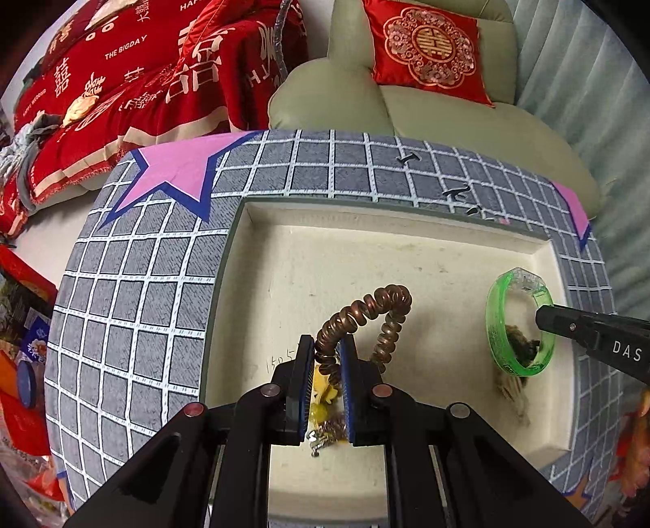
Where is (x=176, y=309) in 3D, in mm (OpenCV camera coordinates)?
(-119, 25, 170)

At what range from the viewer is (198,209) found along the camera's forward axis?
0.208m

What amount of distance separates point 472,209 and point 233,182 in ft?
0.795

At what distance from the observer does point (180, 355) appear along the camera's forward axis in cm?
15.6

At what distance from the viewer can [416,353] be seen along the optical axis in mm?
163

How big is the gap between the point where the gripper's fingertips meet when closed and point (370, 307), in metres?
0.037

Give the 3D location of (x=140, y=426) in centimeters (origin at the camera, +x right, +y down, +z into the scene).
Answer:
(-14.7, 11.7, 12.9)

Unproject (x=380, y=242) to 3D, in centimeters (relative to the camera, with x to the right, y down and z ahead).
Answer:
(4.2, -2.8, 19.6)

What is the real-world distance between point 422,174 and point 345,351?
0.216 m

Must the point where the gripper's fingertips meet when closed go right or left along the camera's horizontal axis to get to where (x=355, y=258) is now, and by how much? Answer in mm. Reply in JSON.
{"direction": "right", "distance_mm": 21}

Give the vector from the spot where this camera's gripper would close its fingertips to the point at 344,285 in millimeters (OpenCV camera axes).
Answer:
(12, -29, 50)

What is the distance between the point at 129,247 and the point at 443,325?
29.0 centimetres

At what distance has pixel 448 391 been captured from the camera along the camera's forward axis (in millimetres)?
152

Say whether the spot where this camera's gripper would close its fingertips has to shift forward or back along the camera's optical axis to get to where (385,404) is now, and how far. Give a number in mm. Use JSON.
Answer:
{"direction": "back", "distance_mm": 63}

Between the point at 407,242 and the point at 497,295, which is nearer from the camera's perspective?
the point at 497,295

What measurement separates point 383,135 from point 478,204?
139 mm

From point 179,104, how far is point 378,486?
829 mm

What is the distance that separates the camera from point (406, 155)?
247mm

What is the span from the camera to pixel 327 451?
135 mm

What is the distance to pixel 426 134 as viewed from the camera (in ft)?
1.423

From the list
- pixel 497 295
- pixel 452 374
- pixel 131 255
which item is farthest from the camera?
pixel 131 255

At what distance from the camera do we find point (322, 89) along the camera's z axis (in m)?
0.411

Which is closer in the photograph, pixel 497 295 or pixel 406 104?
pixel 497 295

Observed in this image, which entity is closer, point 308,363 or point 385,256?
point 308,363

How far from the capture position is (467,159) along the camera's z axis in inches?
10.09

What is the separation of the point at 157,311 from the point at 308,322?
0.125m

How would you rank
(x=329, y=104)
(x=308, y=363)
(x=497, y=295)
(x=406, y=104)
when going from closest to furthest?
(x=308, y=363)
(x=497, y=295)
(x=329, y=104)
(x=406, y=104)
